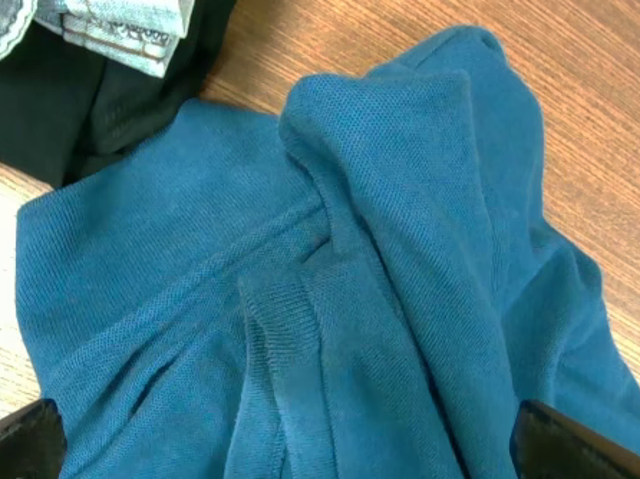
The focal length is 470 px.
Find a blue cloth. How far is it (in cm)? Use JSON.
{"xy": [309, 293], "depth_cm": 15.4}
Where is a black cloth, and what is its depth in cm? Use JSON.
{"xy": [56, 109], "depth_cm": 16.1}
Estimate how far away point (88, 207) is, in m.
0.18
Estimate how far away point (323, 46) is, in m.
0.22
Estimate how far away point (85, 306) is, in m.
0.17
